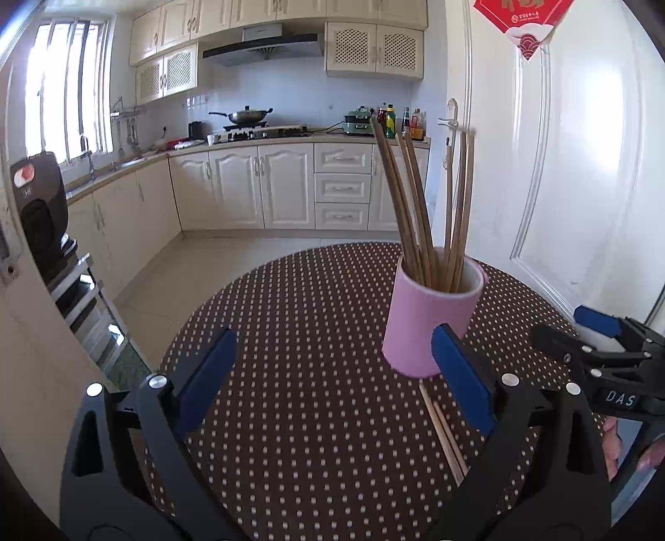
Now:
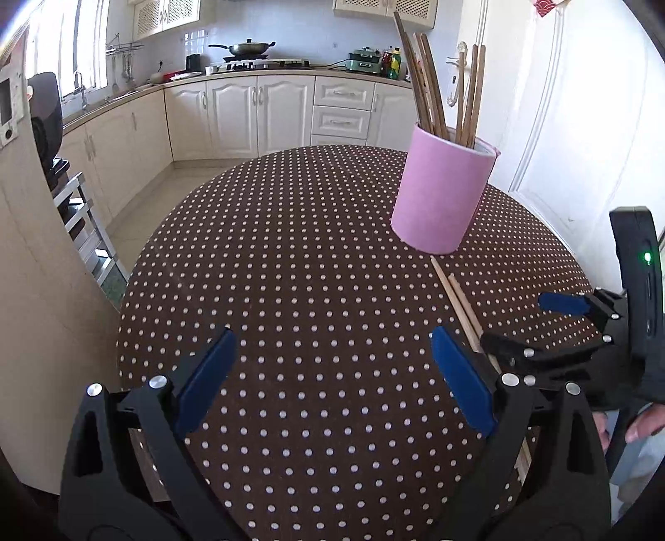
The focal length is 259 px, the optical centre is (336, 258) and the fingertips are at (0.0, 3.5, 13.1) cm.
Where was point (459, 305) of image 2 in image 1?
[442, 431]
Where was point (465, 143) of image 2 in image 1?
[453, 268]
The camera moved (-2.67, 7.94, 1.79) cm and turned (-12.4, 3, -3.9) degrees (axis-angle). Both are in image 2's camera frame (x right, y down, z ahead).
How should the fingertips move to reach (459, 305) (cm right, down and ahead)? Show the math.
Same point in image 1: (442, 431)
Lens distortion: too large to triangulate
Depth ≈ 19.6 cm
Right of the camera ≈ 10.3 cm
Down from the camera ≈ 3.9 cm
From the fingertips = (right, down, depth) − fingertips = (10.3, 3.9, 19.6) − (0.0, 3.5, 13.1) = (10.3, 0.4, 6.5) cm
Between the fingers? no
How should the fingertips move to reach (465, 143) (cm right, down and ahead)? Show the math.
Same point in image 1: (453, 268)
Lens distortion: too large to triangulate
Depth ≈ 22.0 cm
Right of the camera ≈ 13.1 cm
Down from the camera ≈ -11.7 cm
From the fingertips = (right, down, depth) − fingertips = (13.1, -11.7, 22.0) − (0.0, 3.5, 13.1) = (13.1, -15.2, 8.9) cm
Between the fingers? no
